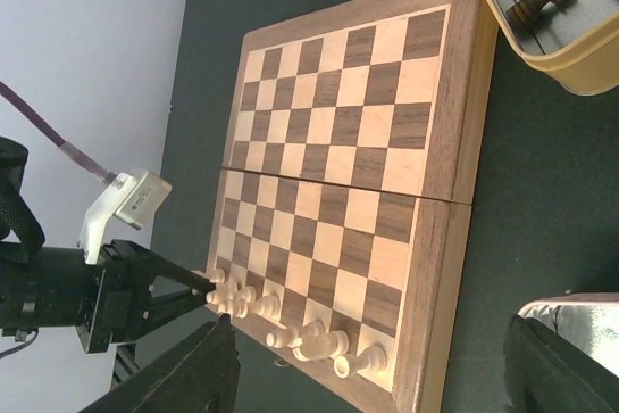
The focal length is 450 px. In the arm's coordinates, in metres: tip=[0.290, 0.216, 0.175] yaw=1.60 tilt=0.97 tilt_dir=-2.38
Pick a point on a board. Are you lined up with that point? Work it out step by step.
Board: pixel (356, 124)
Going straight down, the gripper lands at: (581, 311)
Error right in the picture ≈ -0.149 m
Error up in the picture ≈ 0.123 m
Picture right, in the arm's axes = (cos(yaw), sin(yaw)) = (cos(1.60), sin(1.60)) = (-0.029, 1.000)
Picture up, in the arm's axes = (-sin(yaw), cos(yaw)) = (-1.000, -0.029)
Move = error right × picture right + error up × picture up = -0.149 × (-0.029, 1.000) + 0.123 × (-1.000, -0.029) = (-0.119, -0.153) m
Goal = tip + move = (0.290, 0.216) + (-0.119, -0.153) = (0.171, 0.063) m
Distance to move = √((-0.119)² + (-0.153)²) = 0.194 m
Lined up (within 0.02 m)? 0.194 ≥ 0.02, so no
